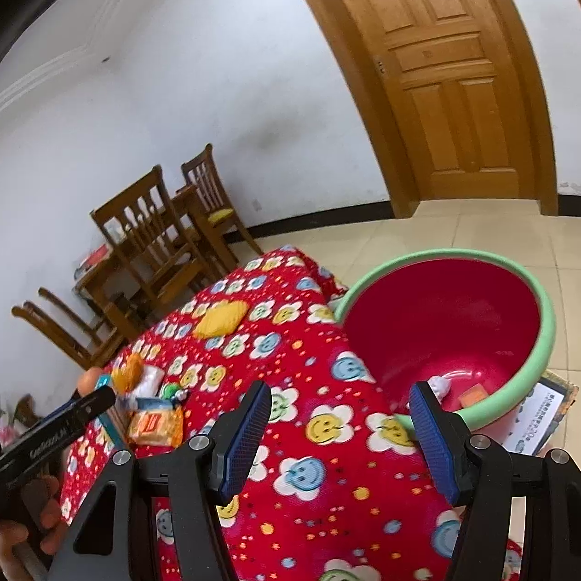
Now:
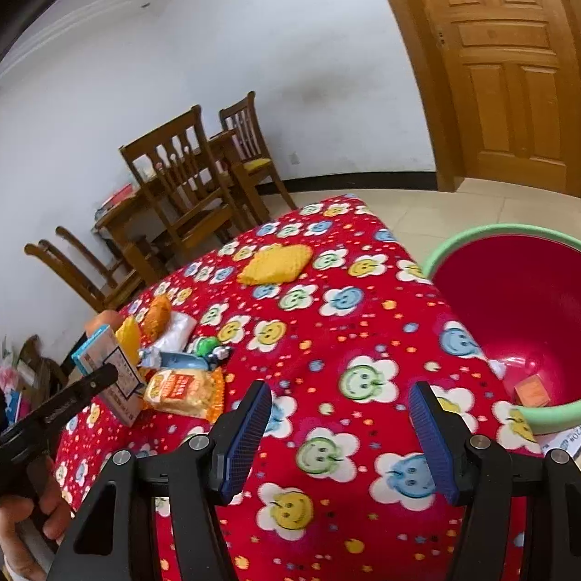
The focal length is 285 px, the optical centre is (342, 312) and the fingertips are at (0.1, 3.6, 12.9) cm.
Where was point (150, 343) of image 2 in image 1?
[129, 391]
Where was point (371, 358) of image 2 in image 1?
[280, 388]
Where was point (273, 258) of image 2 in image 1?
[219, 314]
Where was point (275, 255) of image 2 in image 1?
[220, 312]
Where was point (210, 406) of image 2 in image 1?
[174, 435]
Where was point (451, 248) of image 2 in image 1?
[365, 284]
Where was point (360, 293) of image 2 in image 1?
[278, 337]
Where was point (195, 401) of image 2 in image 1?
[162, 432]
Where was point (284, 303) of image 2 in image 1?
[226, 352]
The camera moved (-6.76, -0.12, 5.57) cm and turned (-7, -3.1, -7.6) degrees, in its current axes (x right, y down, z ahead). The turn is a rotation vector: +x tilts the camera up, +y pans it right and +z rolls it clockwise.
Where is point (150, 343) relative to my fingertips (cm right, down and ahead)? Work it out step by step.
Match in image 1: (129, 391)
Lens distortion: too large to triangulate
Depth by eye ≈ 25.3 cm
Right of the camera ≈ -20.7 cm
Down from the camera ≈ 3.3 cm
Offset = (right, down, depth) - fingertips = (-20.7, 3.3, 25.3) - (0.1, 3.6, 12.9) = (-20.8, -0.3, 12.4) cm
Would closing now pinch that exact spot? no
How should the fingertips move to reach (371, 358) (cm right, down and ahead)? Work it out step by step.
Match in image 1: (280, 388)
Lens distortion: small
Corrected for the turn = (280, 388) rotated by (7, 3.1, 7.6) degrees = (290, 344)
Parallax in x = 290 - 371 = -81 px
Pixels from centre = 290 - 342 = -52 px
Depth = (focal length × move right - pixels from centre × move ahead) / parallax = (285 × (-6.76) - (-52) × 5.57) / (-81) = (-1926.6 - (-289.64)) / (-81) = -1636.96 / (-81) = 20.2 cm
Right of the camera = (x - centre x) × depth / focal length = (371 - 342) × 20.2 / 285 = 2.1 cm
Down from the camera = (y - centre y) × depth / focal length = (358 - 312) × 20.2 / 285 = 3.3 cm
Offset = (right, down, depth) - fingertips = (2.1, 3.3, 20.2) - (0.1, 3.6, 12.9) = (2.0, -0.3, 7.3) cm
Would closing now pinch that exact spot? no
